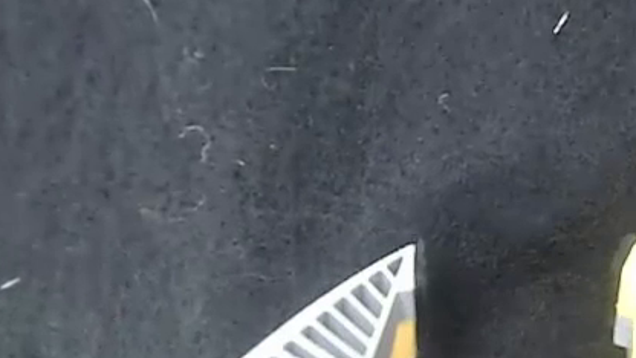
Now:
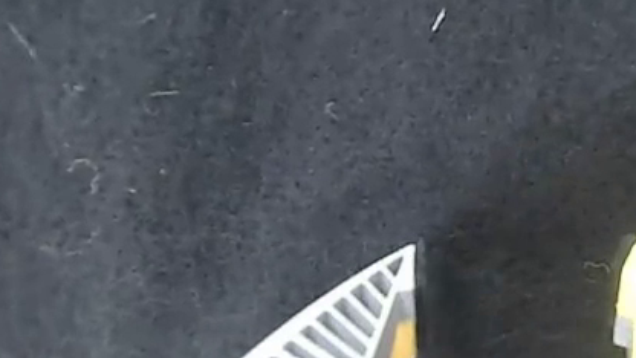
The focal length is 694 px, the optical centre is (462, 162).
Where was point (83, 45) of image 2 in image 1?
[206, 13]
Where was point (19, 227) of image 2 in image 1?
[122, 188]
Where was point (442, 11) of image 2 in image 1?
[565, 14]
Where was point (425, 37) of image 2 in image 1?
[546, 38]
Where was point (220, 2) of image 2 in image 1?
out of view
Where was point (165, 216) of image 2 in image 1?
[271, 191]
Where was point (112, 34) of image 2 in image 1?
[236, 5]
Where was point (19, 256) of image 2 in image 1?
[119, 217]
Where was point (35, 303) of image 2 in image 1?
[130, 266]
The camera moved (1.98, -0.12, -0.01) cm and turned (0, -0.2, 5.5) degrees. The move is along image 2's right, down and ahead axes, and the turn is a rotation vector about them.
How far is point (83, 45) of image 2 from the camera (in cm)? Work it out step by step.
Same point in image 1: (206, 13)
Lens distortion: small
With the camera's turn undone = (206, 13) rotated by (0, 0.2, -5.5) degrees = (196, 38)
Shift in x = 196 - 83 = 113 px
Pixels from centre = 196 - 462 = -266 px
Depth = (focal length * move right - pixels from centre * move ahead) / shift = (694 * 1.98 - (-266) * (-0.01)) / 113 = (1374.12 - 2.66) / 113 = 1371.46 / 113 = 12.1 cm
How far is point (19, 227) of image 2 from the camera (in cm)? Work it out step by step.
Same point in image 1: (122, 188)
Lens distortion: small
With the camera's turn undone = (122, 188) rotated by (0, 0.2, -5.5) degrees = (129, 220)
Shift in x = 129 - 19 = 110 px
Pixels from centre = 129 - 462 = -333 px
Depth = (focal length * move right - pixels from centre * move ahead) / shift = (694 * 1.98 - (-333) * (-0.01)) / 110 = (1374.12 - 3.33) / 110 = 1370.79 / 110 = 12.5 cm
